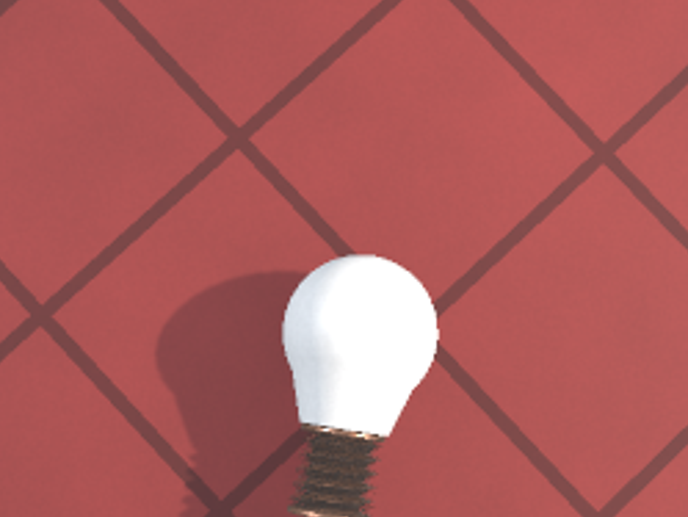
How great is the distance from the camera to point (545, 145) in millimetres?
247

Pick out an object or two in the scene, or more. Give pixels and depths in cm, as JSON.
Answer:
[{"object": "bulb", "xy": [352, 374], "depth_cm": 22.0}]

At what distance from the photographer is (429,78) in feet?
0.814

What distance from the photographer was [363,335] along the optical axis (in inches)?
8.61

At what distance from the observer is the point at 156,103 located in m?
0.248

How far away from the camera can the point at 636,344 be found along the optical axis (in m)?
0.243

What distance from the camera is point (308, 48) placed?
0.249m

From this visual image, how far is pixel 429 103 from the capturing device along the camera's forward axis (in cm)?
24.8
